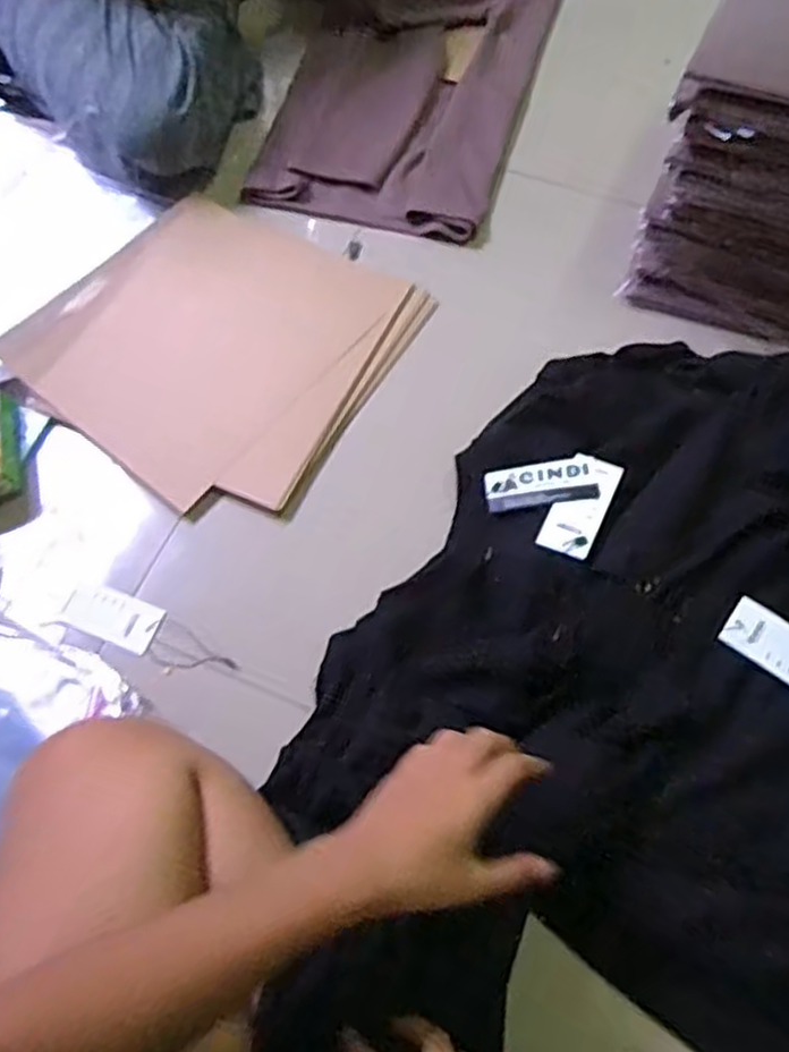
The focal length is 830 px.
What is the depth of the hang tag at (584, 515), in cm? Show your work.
Edge pixels: (600, 460), (559, 553)
True size ≈ 8.1 cm
Size in the image = sqrt((600 - 559)^2 + (553 - 460)^2) = 102 px
Distance from the camera = focal length * true size / size in the image = 830 * 8.1 / 102 = 65.9 cm
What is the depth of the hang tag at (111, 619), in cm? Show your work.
Edge pixels: (67, 596), (156, 635)
True size ≈ 7.9 cm
Size in the image = sqrt((156 - 67)^2 + (635 - 596)^2) = 97 px
Distance from the camera = focal length * true size / size in the image = 830 * 7.9 / 97 = 67.6 cm
